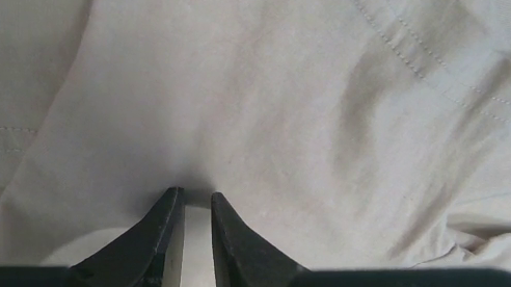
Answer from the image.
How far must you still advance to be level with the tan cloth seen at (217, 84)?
2.0 cm.
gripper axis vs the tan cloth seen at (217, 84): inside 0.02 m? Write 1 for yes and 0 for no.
0
